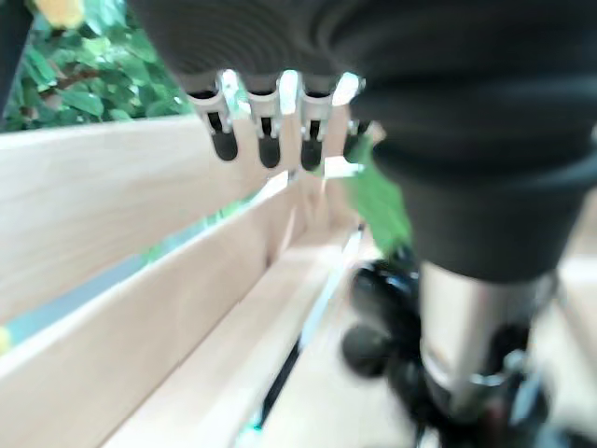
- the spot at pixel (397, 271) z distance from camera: 198 millimetres
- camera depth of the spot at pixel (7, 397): 166 millimetres
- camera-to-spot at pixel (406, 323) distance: 183 millimetres
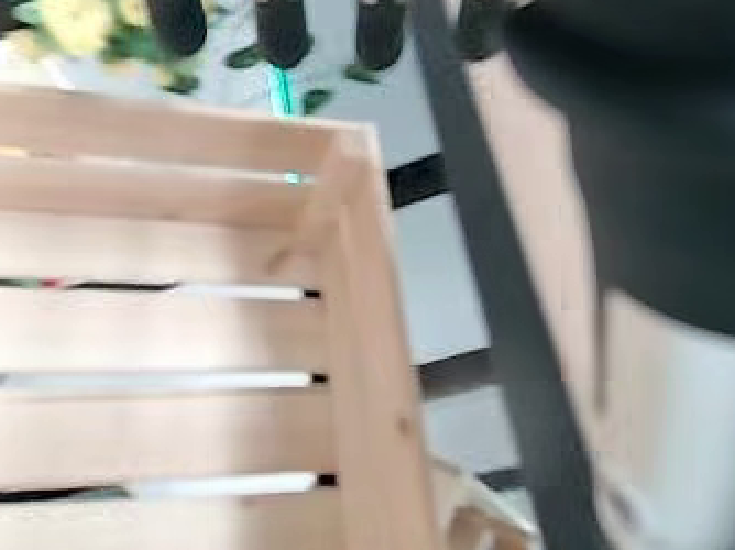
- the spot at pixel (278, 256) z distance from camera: 555 millimetres
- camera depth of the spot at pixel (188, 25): 186 millimetres
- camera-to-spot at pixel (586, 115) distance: 72 millimetres
